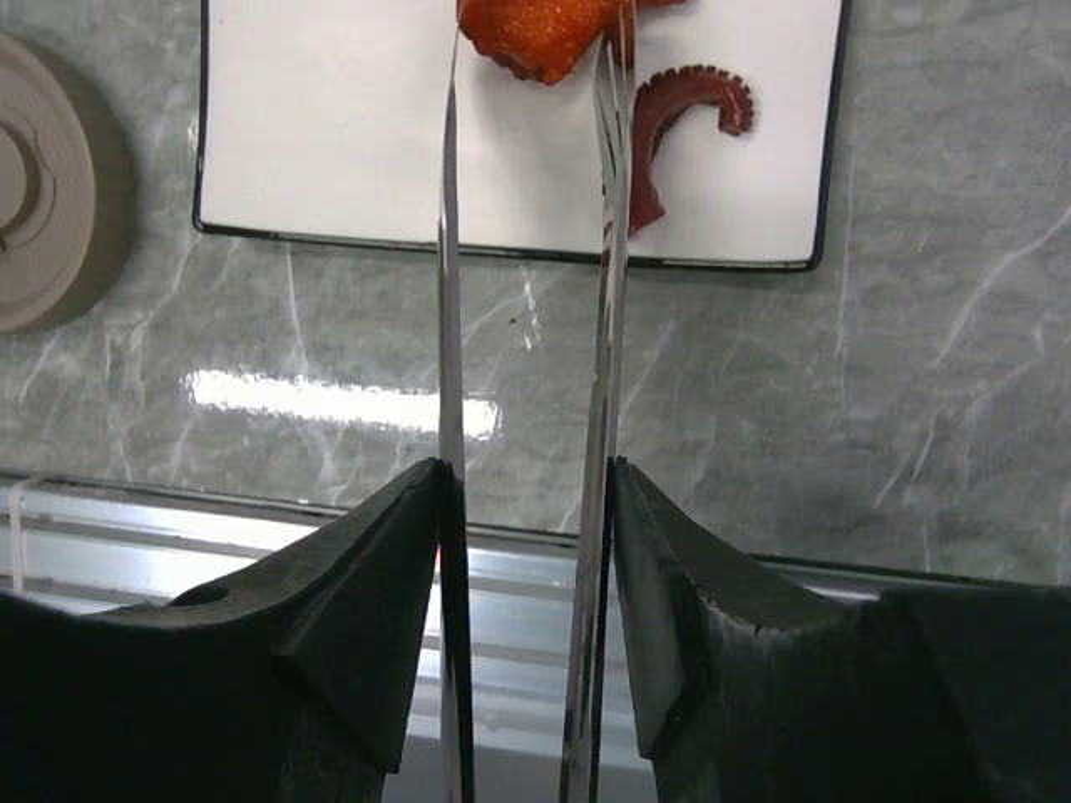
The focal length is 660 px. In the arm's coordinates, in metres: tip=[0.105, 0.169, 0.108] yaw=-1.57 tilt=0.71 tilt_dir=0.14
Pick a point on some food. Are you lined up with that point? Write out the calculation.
Food: at (671, 92)
Spot straight below the gripper: (571, 401)
Error right in the image: about 0.034 m
Error up in the image: about 0.103 m
Image right, in the arm's axes = (cos(yaw), sin(yaw)) = (cos(-1.57), sin(-1.57)) = (0.001, -1.000)
Image up, in the arm's axes = (-sin(yaw), cos(yaw)) = (1.000, 0.001)
Move = error right * image right + error up * image up = 0.034 * (0.001, -1.000) + 0.103 * (1.000, 0.001) = (0.103, -0.034) m
New position = tip + move = (0.105, 0.169) + (0.103, -0.034) = (0.208, 0.135) m
Distance to move = sqrt(0.103^2 + (-0.034)^2) = 0.108 m
Lined up (within 0.02 m)? 0.108 >= 0.02, so no
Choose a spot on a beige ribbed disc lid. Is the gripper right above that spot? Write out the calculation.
Beige ribbed disc lid: at (69, 209)
Spot straight below the gripper: (571, 401)
Error right in the image: about -0.188 m
Error up in the image: about 0.073 m
Image right, in the arm's axes = (cos(yaw), sin(yaw)) = (cos(-1.57), sin(-1.57)) = (0.001, -1.000)
Image up, in the arm's axes = (-sin(yaw), cos(yaw)) = (1.000, 0.001)
Move = error right * image right + error up * image up = -0.188 * (0.001, -1.000) + 0.073 * (1.000, 0.001) = (0.073, 0.188) m
New position = tip + move = (0.105, 0.169) + (0.073, 0.188) = (0.178, 0.357) m
Distance to move = sqrt(0.073^2 + 0.188^2) = 0.202 m
Lined up (within 0.02 m)? 0.202 >= 0.02, so no
